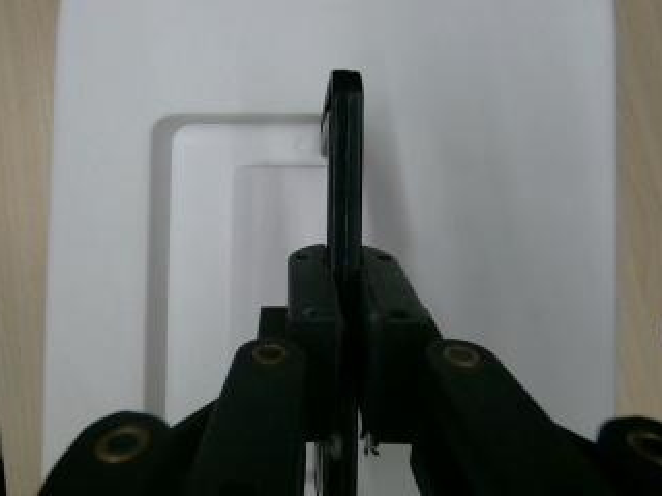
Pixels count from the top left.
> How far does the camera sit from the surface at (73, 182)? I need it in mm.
160
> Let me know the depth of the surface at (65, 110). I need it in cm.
16.0
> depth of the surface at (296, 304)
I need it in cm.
8.2
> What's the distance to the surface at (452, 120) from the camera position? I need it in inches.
6.3
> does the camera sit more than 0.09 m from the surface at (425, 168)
Yes
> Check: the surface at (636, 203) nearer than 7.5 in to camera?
No
